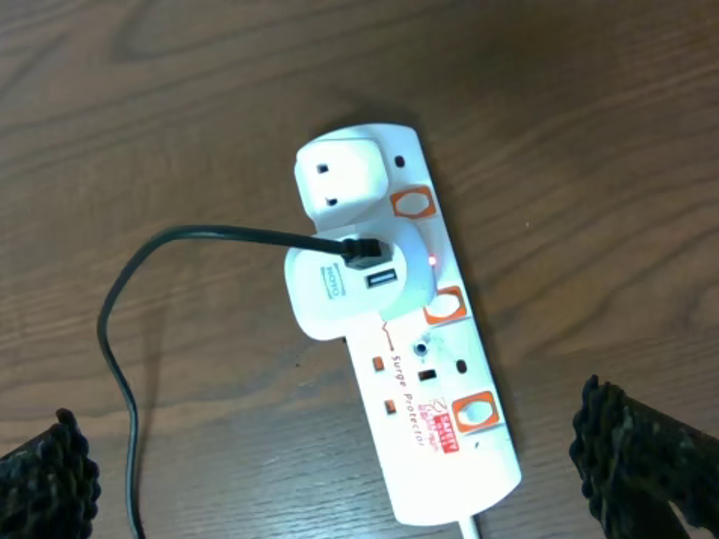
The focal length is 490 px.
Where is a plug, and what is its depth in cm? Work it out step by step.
Location: (342, 293)
Endpoints: (291, 298), (428, 252)
Size in pixels = √((428 - 291)² + (298 - 252)²) = 145 px
Actual size ≈ 6.8 cm
Depth = focal length · actual size / size in pixels = 490 · 6.8 / 145 = 23.0 cm
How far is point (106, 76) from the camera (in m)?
0.34
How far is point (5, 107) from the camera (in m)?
0.36
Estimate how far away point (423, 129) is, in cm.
28.6
